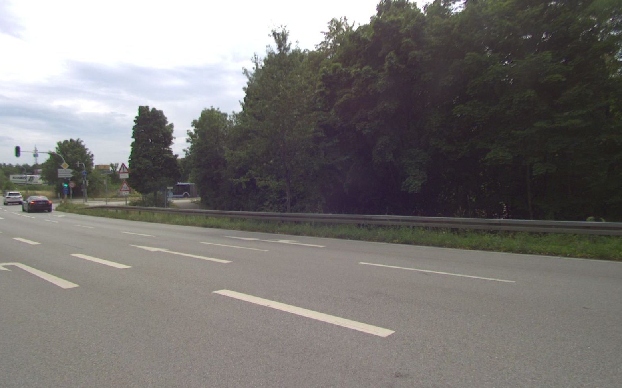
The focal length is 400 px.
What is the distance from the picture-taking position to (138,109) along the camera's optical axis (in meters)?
42.6

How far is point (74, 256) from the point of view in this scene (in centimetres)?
967

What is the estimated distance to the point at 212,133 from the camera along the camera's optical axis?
38880 mm

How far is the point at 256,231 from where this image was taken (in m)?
16.6

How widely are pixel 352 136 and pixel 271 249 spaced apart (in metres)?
9.22

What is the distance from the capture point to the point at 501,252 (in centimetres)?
1040

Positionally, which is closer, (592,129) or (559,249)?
(559,249)

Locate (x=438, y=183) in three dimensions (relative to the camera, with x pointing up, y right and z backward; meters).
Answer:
(0.55, 6.71, -21.72)

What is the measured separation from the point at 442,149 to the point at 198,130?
28313mm

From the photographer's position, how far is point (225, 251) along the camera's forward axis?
10925mm

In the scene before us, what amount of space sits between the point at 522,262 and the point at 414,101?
39.4ft

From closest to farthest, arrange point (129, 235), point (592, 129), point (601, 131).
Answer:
point (129, 235), point (601, 131), point (592, 129)

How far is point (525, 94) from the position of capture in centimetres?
1535

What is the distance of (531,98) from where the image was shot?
49.2ft

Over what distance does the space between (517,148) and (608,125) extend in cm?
347

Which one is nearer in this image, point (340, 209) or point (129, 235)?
point (129, 235)

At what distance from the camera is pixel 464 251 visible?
1089 cm

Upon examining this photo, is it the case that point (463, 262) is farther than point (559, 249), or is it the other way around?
point (559, 249)

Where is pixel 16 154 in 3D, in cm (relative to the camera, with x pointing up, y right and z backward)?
(378, -2863, -3657)

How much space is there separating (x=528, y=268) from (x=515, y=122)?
404 inches

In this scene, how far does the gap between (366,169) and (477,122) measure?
27.6ft

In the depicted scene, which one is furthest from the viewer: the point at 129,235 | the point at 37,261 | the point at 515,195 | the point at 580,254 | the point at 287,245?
the point at 515,195

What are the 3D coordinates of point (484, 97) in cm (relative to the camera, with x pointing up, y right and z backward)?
(398, 728, -1742)
